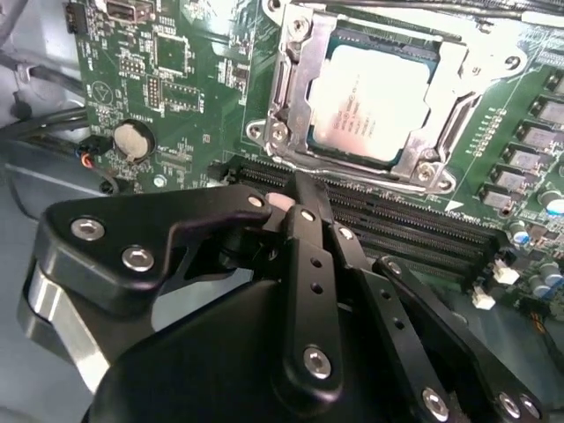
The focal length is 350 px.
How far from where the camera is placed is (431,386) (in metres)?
0.07

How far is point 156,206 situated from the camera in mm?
86

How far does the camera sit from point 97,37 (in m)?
0.17

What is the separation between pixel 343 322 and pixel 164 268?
1.79 inches

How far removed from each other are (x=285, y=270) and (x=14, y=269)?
153mm

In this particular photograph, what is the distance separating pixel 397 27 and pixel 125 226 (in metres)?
0.12

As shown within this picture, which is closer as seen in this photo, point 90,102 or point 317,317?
point 317,317

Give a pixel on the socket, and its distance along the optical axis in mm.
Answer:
(374, 106), 145 mm

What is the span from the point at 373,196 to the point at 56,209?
0.14 meters

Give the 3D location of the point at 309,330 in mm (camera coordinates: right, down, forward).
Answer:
(6, 24, 68)

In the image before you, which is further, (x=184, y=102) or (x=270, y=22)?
(x=184, y=102)

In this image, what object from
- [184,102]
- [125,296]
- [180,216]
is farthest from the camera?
[184,102]

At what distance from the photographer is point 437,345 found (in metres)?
0.10

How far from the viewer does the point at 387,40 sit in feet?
0.44

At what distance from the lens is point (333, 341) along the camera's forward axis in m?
0.07

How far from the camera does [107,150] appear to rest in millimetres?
196

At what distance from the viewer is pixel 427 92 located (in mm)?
138

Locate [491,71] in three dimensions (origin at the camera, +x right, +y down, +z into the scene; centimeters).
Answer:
(8.1, -5.3, 13.2)
